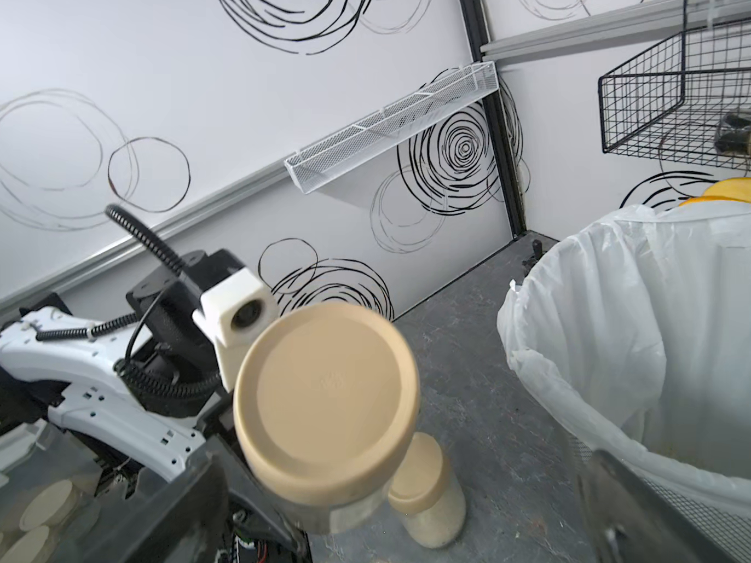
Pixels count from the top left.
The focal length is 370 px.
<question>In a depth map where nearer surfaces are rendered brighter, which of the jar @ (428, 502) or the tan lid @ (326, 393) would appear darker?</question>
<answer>the jar</answer>
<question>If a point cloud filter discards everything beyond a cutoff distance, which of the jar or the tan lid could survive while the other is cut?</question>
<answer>the tan lid</answer>
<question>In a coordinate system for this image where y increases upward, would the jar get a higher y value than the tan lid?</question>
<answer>no</answer>
